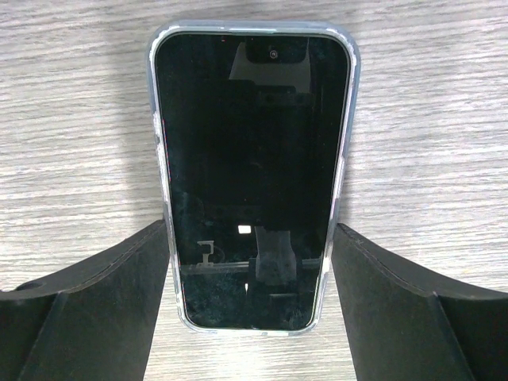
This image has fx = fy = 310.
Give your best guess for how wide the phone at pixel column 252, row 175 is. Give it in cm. 7.9
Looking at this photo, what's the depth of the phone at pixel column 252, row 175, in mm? 132
